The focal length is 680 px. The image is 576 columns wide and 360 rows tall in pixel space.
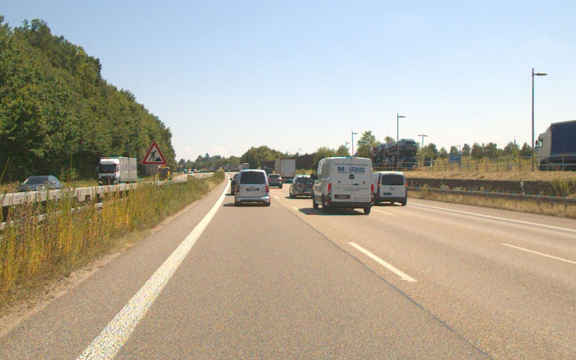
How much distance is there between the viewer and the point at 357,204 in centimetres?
2737

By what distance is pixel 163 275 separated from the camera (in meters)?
10.4

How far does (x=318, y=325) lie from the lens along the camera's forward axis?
714 cm

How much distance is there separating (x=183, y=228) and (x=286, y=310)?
12.3m

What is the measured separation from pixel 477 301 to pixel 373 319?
1958 mm

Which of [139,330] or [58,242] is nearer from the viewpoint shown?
[139,330]

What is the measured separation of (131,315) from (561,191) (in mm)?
32490

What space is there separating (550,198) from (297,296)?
2507cm

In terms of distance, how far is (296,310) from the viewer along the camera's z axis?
311 inches

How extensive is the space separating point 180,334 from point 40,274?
410 cm

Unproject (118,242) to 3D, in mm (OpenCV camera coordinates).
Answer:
(-3725, 1311, 14794)

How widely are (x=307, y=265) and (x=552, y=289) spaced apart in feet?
13.3

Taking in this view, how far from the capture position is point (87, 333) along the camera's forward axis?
655cm

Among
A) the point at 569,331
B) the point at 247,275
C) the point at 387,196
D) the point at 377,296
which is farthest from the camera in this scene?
the point at 387,196

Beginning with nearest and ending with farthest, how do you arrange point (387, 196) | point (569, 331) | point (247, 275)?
point (569, 331), point (247, 275), point (387, 196)

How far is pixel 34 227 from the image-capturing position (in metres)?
10.1

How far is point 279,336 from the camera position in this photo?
6.61 meters

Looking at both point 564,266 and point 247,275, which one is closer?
point 247,275

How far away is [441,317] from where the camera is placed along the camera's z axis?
7747mm

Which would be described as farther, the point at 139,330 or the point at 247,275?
the point at 247,275

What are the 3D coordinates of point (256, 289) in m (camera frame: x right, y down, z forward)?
(-0.44, 1.44, 9.41)

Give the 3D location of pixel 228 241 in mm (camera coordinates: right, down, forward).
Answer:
(-1400, 1372, 15960)

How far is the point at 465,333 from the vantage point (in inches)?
269
